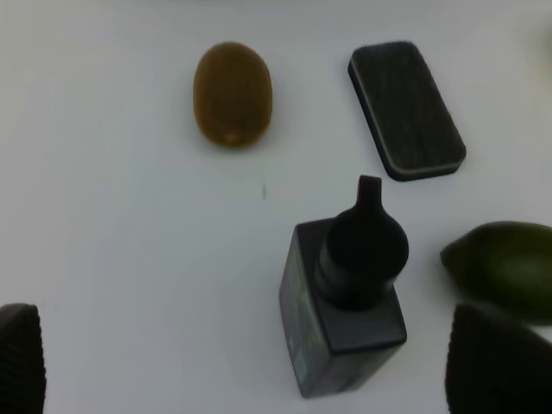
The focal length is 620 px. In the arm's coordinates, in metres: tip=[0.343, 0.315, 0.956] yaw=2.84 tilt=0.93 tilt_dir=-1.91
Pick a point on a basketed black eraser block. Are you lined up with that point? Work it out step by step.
Basketed black eraser block: at (418, 141)
Where the gripper would land if lowered vertically: below the image
Error right in the image ≈ 0.136 m
Error up in the image ≈ 0.190 m
Image right, in the arm's axes = (cos(yaw), sin(yaw)) = (cos(2.84), sin(2.84)) = (-0.955, 0.297)
Image up, in the arm's axes = (-sin(yaw), cos(yaw)) = (-0.297, -0.955)
Move = error right × image right + error up × image up = 0.136 × (-0.955, 0.297) + 0.190 × (-0.297, -0.955) = (-0.186, -0.141) m
New position = tip + move = (0.343, 0.315) + (-0.186, -0.141) = (0.157, 0.174) m
Length of the move = √((-0.186)² + (-0.141)²) = 0.233 m
Lined up (within 0.02 m)? 0.233 ≥ 0.02, so no
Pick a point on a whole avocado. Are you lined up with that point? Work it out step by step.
Whole avocado: at (501, 264)
Where the gripper would land if lowered vertically: below the image
Error right in the image ≈ 0.154 m
Error up in the image ≈ 0.090 m
Image right, in the arm's axes = (cos(yaw), sin(yaw)) = (cos(2.84), sin(2.84)) = (-0.955, 0.297)
Image up, in the arm's axes = (-sin(yaw), cos(yaw)) = (-0.297, -0.955)
Move = error right × image right + error up × image up = 0.154 × (-0.955, 0.297) + 0.090 × (-0.297, -0.955) = (-0.174, -0.040) m
New position = tip + move = (0.343, 0.315) + (-0.174, -0.040) = (0.169, 0.275) m
Length of the move = √((-0.174)² + (-0.040)²) = 0.179 m
Lined up (within 0.02 m)? 0.179 ≥ 0.02, so no
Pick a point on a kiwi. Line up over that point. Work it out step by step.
Kiwi: at (233, 92)
Where the gripper would land if lowered vertically: below the image
Error right in the image ≈ 0.011 m
Error up in the image ≈ 0.214 m
Image right, in the arm's axes = (cos(yaw), sin(yaw)) = (cos(2.84), sin(2.84)) = (-0.955, 0.297)
Image up, in the arm's axes = (-sin(yaw), cos(yaw)) = (-0.297, -0.955)
Move = error right × image right + error up × image up = 0.011 × (-0.955, 0.297) + 0.214 × (-0.297, -0.955) = (-0.074, -0.201) m
New position = tip + move = (0.343, 0.315) + (-0.074, -0.201) = (0.269, 0.114) m
Length of the move = √((-0.074)² + (-0.201)²) = 0.214 m
Lined up to begin with (within 0.02 m)? 0.214 ≥ 0.02, so no
